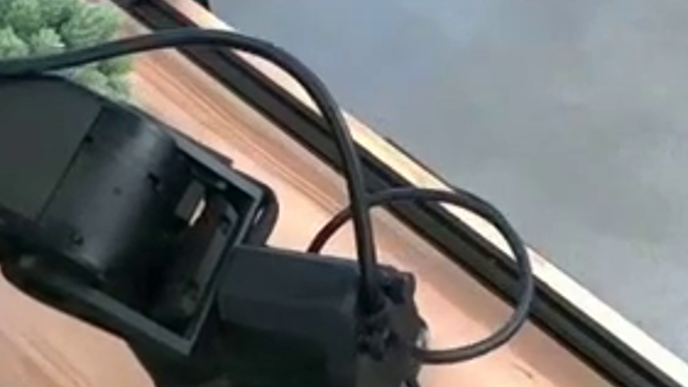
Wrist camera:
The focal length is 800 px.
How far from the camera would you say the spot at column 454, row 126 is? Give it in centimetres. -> 167.8 centimetres
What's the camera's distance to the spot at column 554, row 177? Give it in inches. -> 63.5 inches
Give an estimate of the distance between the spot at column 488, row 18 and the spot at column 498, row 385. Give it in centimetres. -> 142.5 centimetres
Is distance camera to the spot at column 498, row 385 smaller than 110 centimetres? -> Yes
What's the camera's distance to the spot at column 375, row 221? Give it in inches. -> 22.7 inches
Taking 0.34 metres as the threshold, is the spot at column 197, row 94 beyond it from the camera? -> Yes
